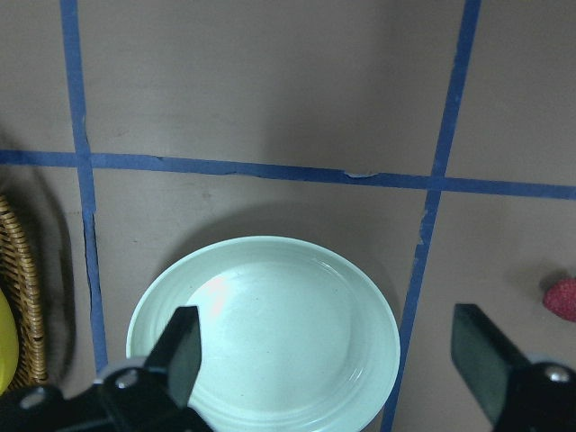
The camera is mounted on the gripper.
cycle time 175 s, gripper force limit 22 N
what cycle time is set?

175 s

Is the plate at 269,334 out past 6 in from the camera?

Yes.

How far is the point at 66,193 from where the picture was taken, in inches?

11.2

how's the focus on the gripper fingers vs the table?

Fingers blurry, table fairly sharp.

What is the distance between the camera and the point at 497,142, in inches?

11.0

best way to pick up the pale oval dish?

Grip it gently by the rim and keep it level as you lift.

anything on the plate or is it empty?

The plate is empty.

